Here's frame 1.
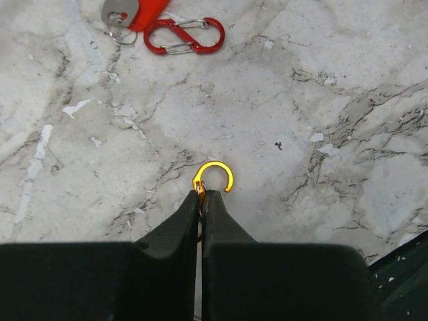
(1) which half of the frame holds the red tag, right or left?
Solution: Left
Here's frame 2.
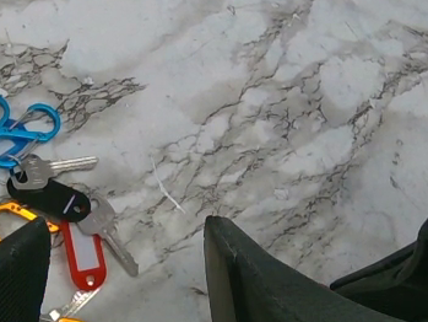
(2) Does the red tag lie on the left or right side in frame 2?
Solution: Left
